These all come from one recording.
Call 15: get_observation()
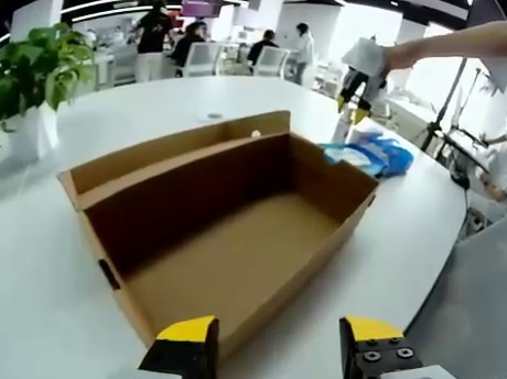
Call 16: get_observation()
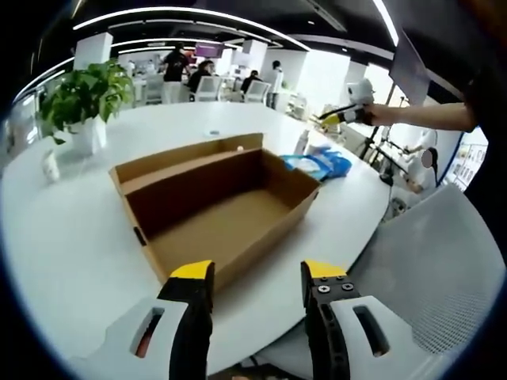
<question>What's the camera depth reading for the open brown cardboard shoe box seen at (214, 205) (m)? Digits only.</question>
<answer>0.314</answer>
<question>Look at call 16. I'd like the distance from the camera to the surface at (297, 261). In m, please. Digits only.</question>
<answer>0.263</answer>
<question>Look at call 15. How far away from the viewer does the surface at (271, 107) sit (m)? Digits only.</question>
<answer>0.738</answer>
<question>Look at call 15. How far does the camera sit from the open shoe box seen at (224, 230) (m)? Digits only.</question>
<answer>0.281</answer>
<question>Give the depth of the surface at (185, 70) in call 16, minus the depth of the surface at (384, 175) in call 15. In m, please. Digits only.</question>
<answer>1.660</answer>
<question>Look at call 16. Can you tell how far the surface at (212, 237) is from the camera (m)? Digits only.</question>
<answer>0.260</answer>
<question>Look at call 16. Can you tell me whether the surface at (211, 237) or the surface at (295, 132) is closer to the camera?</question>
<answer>surface at (211, 237)</answer>
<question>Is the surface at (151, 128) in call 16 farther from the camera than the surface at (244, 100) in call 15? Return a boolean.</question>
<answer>False</answer>
